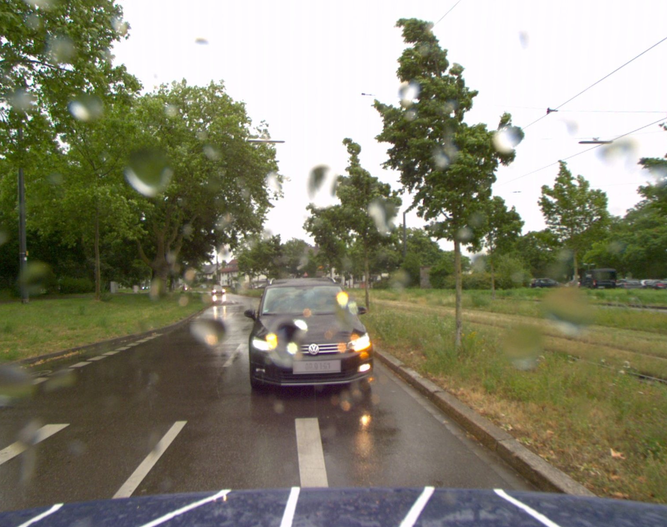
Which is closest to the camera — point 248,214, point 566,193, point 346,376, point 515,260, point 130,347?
point 346,376

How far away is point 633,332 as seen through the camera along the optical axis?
489 inches

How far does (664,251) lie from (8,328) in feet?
223

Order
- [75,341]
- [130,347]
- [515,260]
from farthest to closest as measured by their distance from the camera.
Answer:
[515,260] > [130,347] > [75,341]

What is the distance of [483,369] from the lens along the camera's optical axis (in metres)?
6.32

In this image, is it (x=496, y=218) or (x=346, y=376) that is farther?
(x=496, y=218)

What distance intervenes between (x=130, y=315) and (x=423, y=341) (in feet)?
46.4

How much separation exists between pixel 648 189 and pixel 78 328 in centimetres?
1975

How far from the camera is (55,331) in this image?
36.9ft

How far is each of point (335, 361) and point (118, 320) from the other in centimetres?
1270

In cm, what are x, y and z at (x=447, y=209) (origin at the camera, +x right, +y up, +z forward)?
(188, 90, 704)

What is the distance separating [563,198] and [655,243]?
4606 centimetres

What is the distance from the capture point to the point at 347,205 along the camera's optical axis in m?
14.2

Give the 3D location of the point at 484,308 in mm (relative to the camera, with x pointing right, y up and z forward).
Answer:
(7639, -2372, 21358)

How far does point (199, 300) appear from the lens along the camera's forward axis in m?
31.4

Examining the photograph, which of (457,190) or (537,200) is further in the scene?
(537,200)

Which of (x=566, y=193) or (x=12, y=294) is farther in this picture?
(x=12, y=294)

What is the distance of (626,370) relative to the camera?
7162 mm

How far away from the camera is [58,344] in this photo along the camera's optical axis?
9745 mm

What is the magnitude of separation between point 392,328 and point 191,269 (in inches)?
1713

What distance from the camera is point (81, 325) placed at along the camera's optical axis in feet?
41.2

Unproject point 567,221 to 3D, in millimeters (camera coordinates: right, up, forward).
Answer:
(9763, 1728, 18065)

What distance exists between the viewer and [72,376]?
23.0 feet
